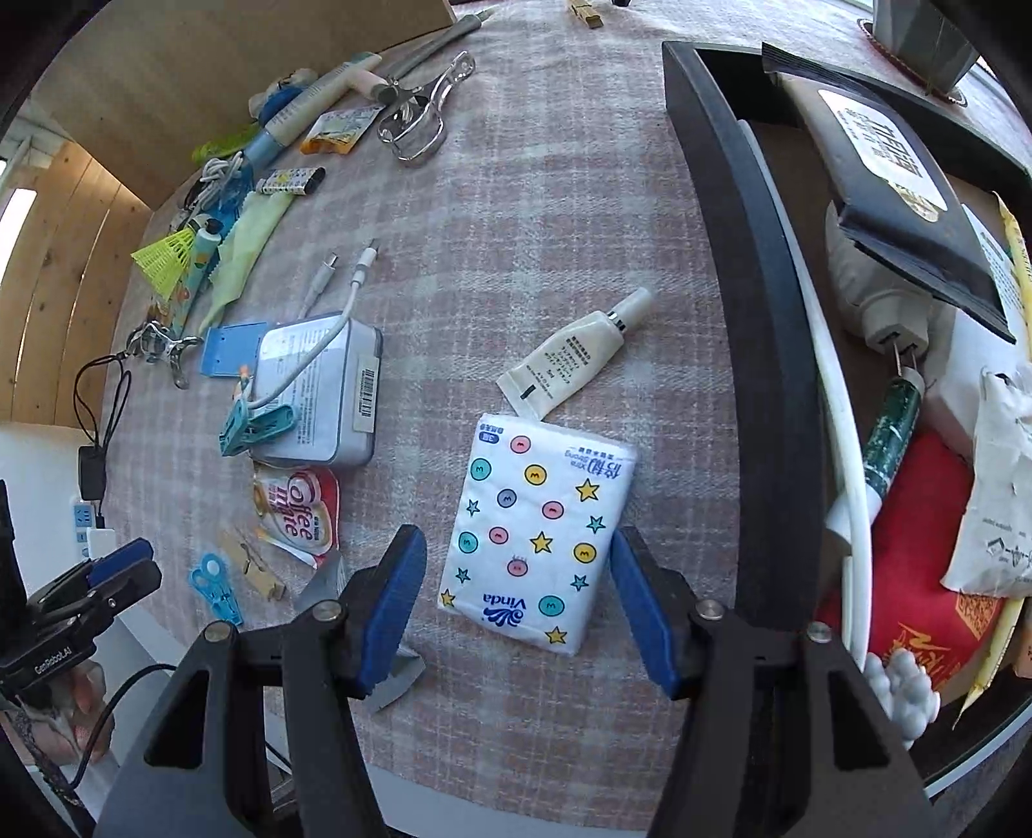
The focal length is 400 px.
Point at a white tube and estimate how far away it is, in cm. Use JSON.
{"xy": [570, 363], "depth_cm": 14.6}
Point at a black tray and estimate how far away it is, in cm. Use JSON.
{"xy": [742, 270], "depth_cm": 10.7}
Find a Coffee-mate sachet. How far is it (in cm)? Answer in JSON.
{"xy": [297, 508], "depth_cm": 16.9}
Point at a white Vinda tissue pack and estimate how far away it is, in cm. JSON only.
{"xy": [538, 531], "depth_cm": 12.1}
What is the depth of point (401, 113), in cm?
18.1
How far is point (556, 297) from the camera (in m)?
0.16
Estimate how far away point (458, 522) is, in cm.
13.0
